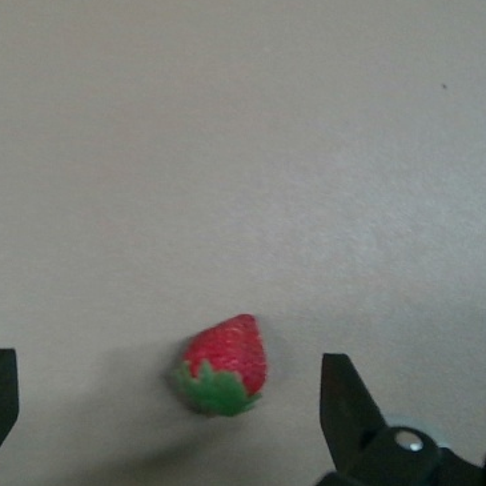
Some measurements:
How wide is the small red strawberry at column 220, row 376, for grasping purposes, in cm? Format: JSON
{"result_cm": 3.1}
